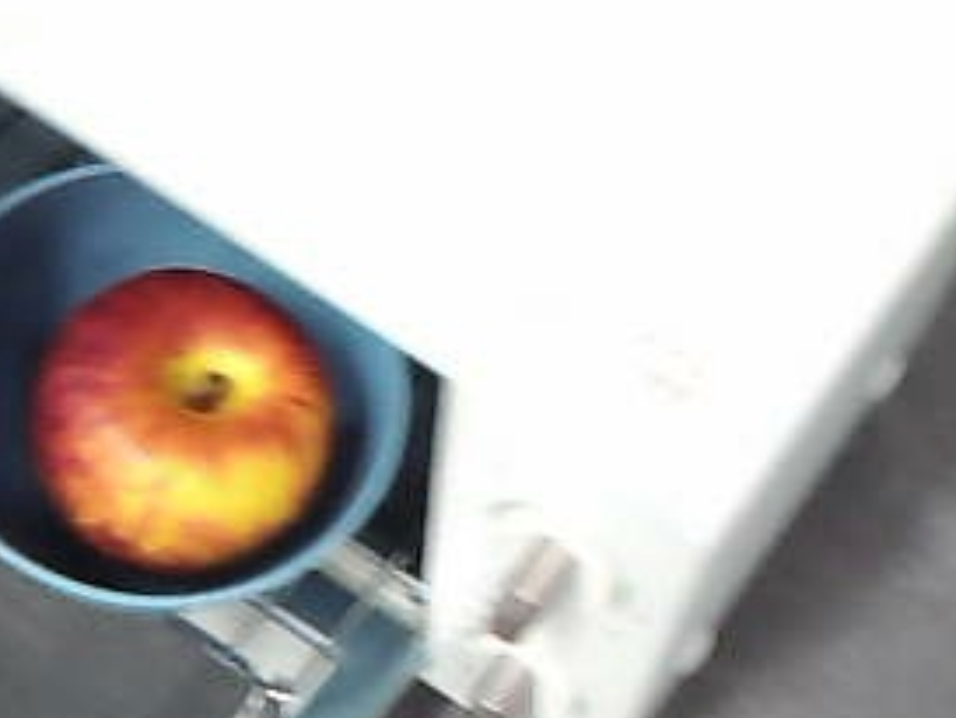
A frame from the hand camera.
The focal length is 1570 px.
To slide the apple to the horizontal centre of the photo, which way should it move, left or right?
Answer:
right
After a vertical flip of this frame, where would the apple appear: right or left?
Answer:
left
